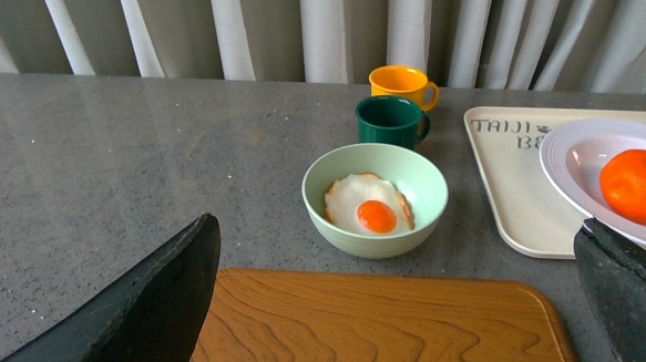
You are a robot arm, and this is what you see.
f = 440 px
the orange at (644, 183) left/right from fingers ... 259 mm to the right
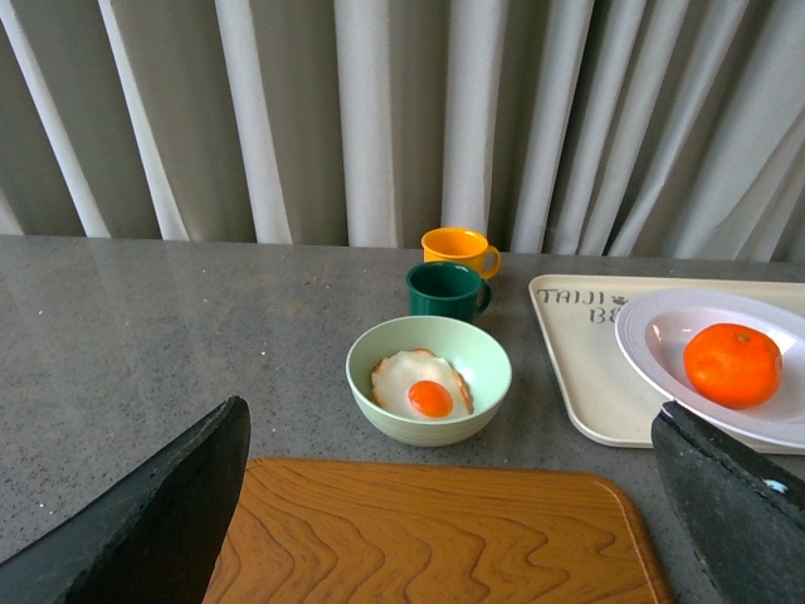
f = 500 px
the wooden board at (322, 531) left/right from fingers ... 58 mm to the left
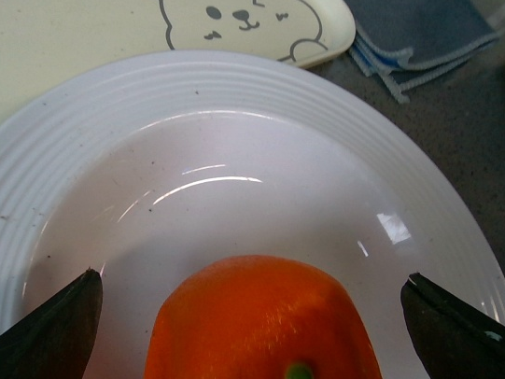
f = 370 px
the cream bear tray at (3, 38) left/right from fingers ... 108 mm to the left
